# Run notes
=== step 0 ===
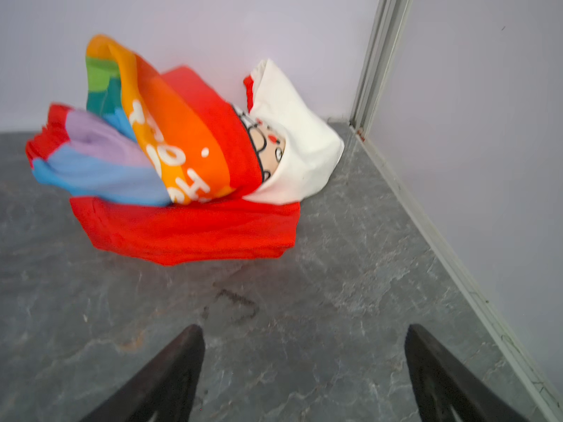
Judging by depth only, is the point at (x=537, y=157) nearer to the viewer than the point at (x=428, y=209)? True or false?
True.
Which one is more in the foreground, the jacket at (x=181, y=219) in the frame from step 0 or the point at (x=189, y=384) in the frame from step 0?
point at (x=189, y=384) in the frame from step 0
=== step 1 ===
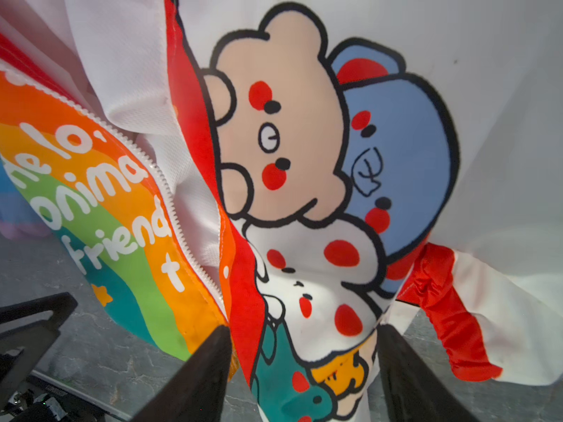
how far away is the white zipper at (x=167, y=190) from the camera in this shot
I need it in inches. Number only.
7.8
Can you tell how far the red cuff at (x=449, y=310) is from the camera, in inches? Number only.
5.0
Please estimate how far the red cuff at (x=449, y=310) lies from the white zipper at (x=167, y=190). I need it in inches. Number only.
8.3
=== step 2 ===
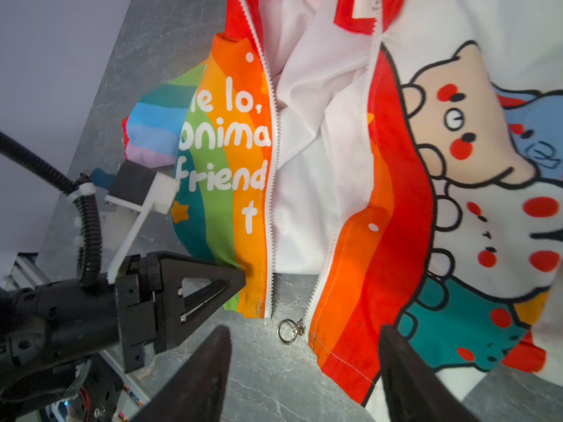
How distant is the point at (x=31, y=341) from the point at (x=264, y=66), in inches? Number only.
10.1
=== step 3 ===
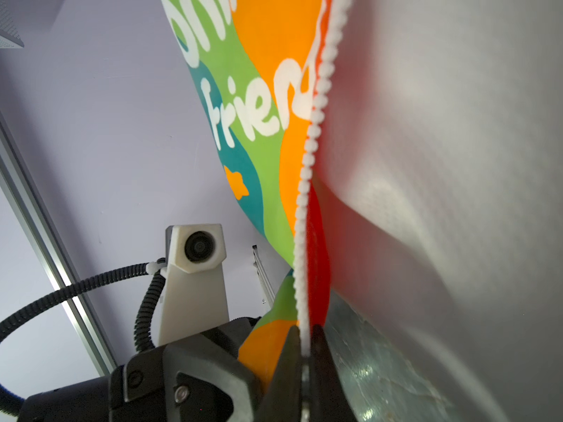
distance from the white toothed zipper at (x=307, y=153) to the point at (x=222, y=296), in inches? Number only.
6.0
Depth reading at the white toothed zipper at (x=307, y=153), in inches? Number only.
3.0
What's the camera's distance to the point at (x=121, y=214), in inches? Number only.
21.1
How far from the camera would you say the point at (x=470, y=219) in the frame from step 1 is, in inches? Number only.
5.3
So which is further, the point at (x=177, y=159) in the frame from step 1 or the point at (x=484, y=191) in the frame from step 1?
point at (x=177, y=159) in the frame from step 1
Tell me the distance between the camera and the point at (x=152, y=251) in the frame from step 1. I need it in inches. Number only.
8.5
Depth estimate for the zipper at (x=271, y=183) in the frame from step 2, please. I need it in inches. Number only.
9.9
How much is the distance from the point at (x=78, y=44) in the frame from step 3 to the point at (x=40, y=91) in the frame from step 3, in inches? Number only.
4.0
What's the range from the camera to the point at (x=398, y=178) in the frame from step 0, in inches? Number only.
14.9
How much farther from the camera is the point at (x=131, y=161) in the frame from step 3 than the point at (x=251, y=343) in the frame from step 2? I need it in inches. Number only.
9.8
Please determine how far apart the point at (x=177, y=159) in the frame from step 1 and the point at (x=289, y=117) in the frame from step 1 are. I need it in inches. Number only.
4.4
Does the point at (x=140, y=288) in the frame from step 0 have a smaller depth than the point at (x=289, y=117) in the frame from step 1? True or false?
False.
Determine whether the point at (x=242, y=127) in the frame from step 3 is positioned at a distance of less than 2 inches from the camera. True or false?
False.
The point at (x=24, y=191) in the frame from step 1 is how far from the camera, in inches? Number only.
8.2
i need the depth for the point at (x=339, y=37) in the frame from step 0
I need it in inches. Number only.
15.0
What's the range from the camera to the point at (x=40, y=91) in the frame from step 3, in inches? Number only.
17.7
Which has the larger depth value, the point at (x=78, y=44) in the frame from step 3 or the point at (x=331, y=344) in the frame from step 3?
point at (x=78, y=44) in the frame from step 3
